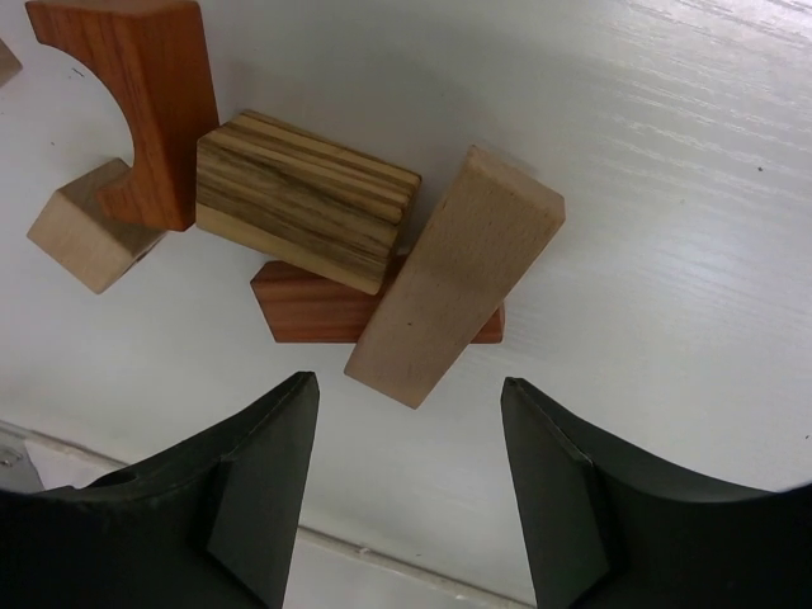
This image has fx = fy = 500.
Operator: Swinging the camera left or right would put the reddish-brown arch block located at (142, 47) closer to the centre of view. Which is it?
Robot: left
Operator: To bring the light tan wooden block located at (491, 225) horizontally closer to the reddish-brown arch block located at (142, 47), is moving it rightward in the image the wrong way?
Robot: yes
